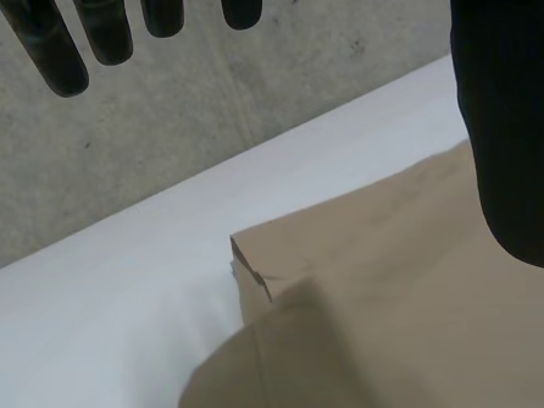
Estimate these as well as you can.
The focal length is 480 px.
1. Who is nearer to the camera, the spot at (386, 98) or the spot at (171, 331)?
The spot at (171, 331).
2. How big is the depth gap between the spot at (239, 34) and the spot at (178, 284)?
Around 26.3 centimetres.
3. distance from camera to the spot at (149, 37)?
Around 61.5 centimetres.
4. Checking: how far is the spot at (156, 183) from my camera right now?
Around 66.6 centimetres.
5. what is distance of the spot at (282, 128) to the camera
Around 71.6 centimetres.
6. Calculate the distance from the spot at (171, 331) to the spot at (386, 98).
Around 47.7 centimetres.
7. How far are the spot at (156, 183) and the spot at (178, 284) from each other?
Around 29.7 centimetres.
